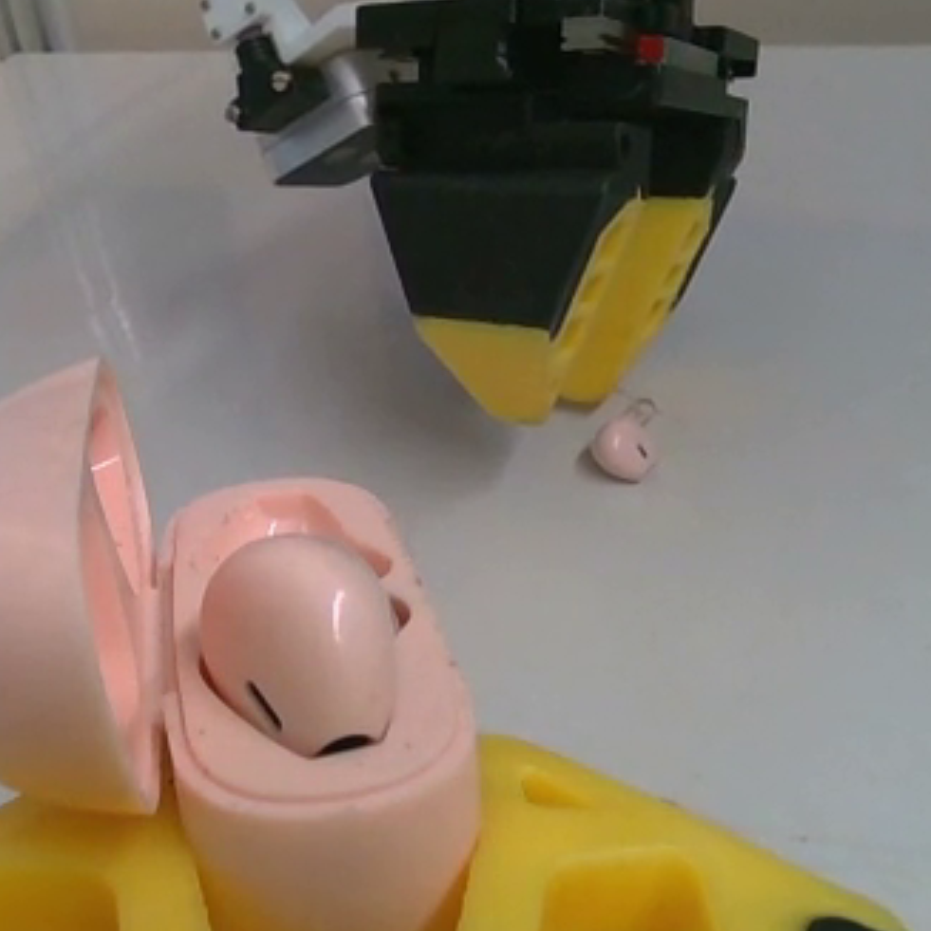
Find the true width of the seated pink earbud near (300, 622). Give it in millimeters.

~13 millimeters.

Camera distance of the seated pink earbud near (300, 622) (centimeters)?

~7.0 centimeters.

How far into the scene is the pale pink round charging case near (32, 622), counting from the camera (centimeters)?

~6.3 centimeters.

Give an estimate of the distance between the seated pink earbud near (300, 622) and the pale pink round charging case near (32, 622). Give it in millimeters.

~16 millimeters.

